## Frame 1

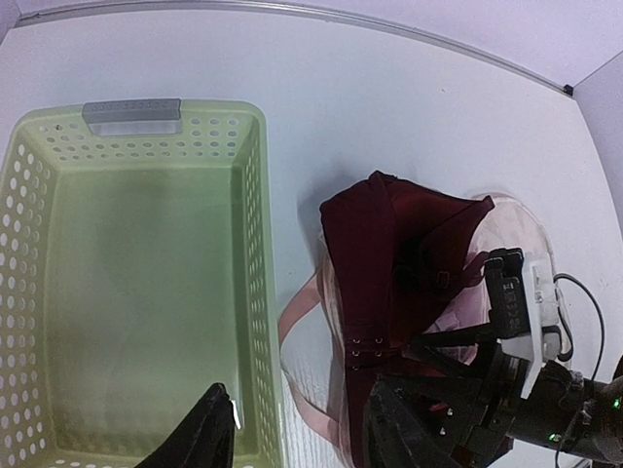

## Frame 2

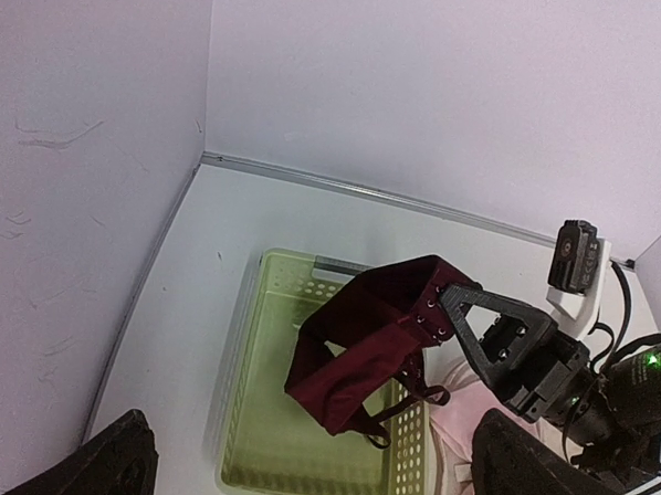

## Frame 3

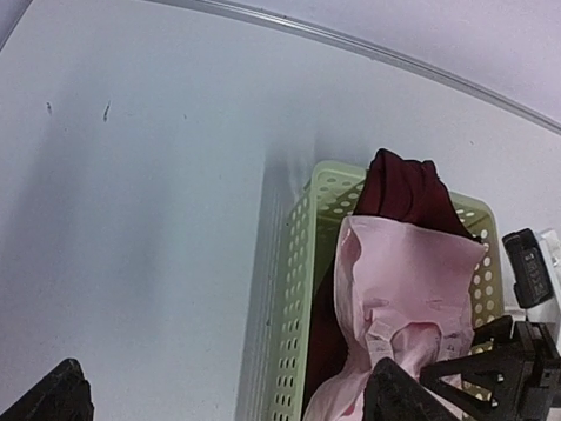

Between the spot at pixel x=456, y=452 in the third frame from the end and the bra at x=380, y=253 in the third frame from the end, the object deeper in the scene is the bra at x=380, y=253 in the third frame from the end.
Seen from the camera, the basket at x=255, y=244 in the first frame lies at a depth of 23.4 centimeters.
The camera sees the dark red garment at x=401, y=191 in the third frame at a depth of 33.3 centimeters.
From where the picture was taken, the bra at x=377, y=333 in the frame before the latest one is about 27.7 centimeters away.
